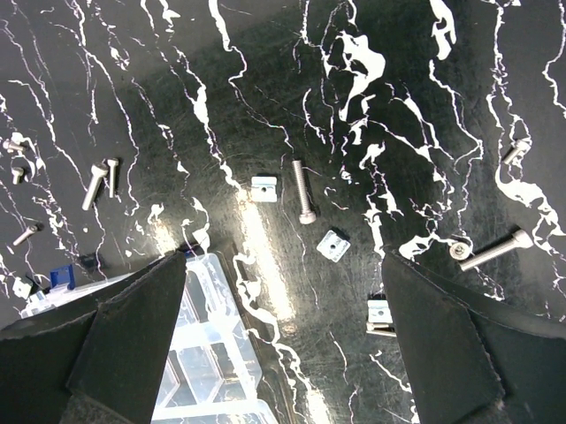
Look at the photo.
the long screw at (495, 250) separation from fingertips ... 17.7 cm.
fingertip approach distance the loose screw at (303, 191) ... 10.3 cm.
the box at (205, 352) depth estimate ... 31.9 cm.
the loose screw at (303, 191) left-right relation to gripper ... Right.
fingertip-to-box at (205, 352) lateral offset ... 7.3 cm to the left.
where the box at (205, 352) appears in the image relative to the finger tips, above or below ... Below.
